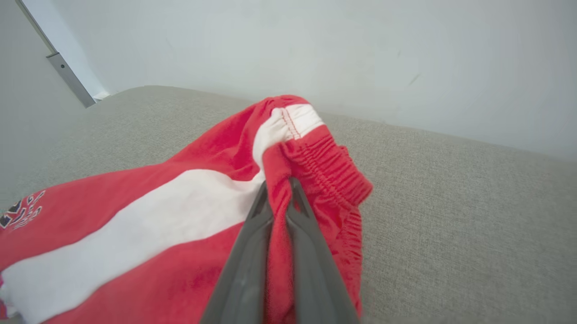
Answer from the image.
Of the surface at column 452, row 15 and the surface at column 303, row 57, the one in front from the camera's view is the surface at column 452, row 15.
Relative to the camera, the surface at column 315, row 16 sits at a depth of thirty-six centimetres.
The surface at column 330, row 80 appears at a camera distance of forty-two centimetres.
